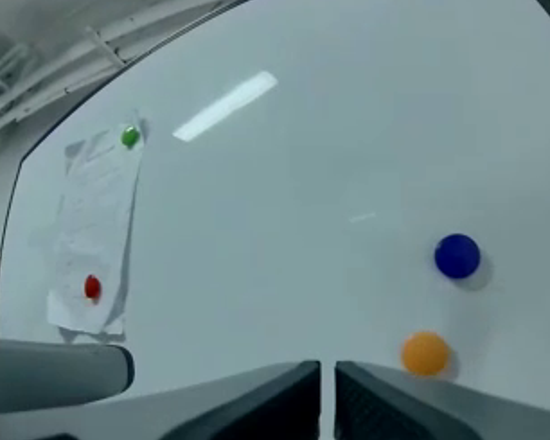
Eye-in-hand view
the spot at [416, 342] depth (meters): 0.147
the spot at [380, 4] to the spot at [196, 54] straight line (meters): 0.255
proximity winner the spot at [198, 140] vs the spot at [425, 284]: spot at [425, 284]
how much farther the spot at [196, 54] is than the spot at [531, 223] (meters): 0.229
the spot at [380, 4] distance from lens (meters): 0.245
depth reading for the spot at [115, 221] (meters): 0.329
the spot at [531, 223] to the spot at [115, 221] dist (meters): 0.420
